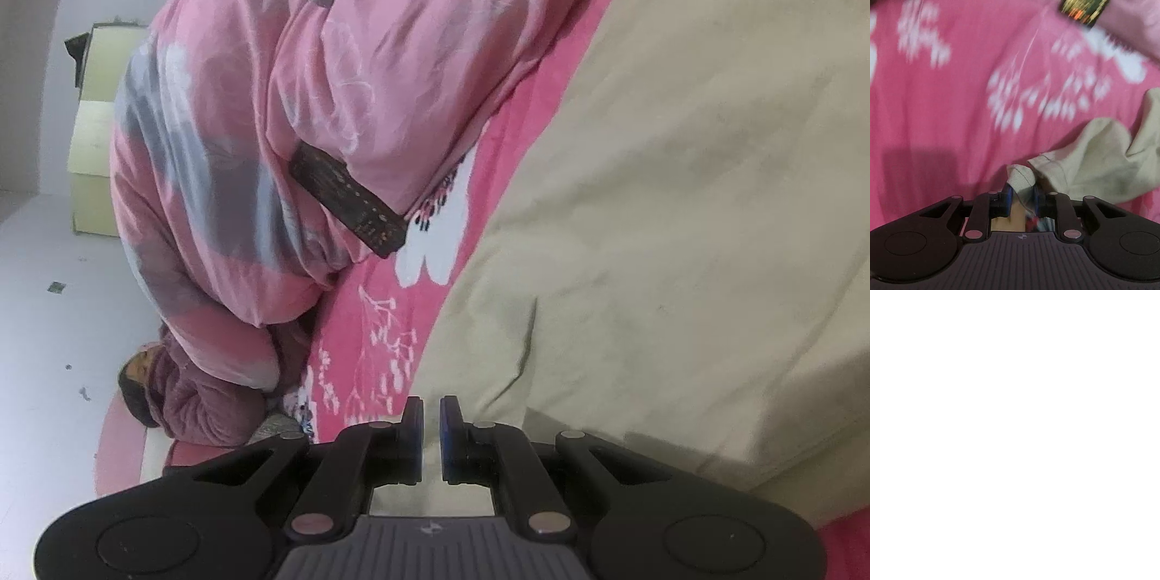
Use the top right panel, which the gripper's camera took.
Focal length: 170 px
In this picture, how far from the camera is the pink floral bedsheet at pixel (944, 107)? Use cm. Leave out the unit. 19.1
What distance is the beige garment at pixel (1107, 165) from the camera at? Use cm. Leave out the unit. 19.1
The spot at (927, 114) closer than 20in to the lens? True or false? True
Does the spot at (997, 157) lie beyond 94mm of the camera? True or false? True
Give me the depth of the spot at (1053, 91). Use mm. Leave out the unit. 221
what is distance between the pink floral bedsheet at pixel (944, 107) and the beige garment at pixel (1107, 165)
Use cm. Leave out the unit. 22.0
